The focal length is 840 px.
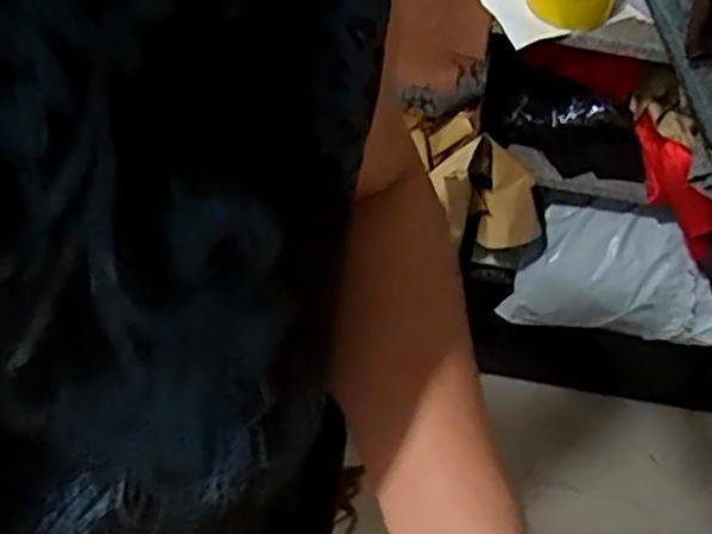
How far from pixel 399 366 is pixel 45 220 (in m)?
0.234

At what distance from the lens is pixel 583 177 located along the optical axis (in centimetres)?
109.0

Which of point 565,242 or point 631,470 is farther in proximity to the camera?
point 631,470

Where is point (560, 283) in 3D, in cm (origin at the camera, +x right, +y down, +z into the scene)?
(29.1, 2.4, 117.6)

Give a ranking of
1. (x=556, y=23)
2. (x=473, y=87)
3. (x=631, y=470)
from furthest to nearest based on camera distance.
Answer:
(x=631, y=470)
(x=473, y=87)
(x=556, y=23)

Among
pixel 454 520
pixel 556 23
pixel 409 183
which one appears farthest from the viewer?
pixel 556 23

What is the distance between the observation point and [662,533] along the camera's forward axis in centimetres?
141.8

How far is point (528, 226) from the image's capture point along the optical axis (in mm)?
1075

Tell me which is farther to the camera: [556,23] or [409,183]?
[556,23]

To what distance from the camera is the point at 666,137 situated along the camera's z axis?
1042mm

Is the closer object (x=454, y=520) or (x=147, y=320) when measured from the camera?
(x=147, y=320)

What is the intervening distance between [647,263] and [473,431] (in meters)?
0.879

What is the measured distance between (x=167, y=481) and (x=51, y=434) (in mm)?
40

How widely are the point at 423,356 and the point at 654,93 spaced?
766 millimetres

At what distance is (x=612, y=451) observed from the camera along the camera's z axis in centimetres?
150.1

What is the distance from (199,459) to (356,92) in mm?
111

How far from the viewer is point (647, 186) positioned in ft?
3.517

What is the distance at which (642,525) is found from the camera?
1439 millimetres

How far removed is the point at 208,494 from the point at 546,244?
101.0 centimetres

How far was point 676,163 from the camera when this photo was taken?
103.3 centimetres

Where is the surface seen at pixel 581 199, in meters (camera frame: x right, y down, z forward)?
(0.321, -0.096, 1.164)

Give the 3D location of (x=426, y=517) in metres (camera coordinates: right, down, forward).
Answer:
(0.031, 0.109, 0.373)

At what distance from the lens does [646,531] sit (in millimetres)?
1434
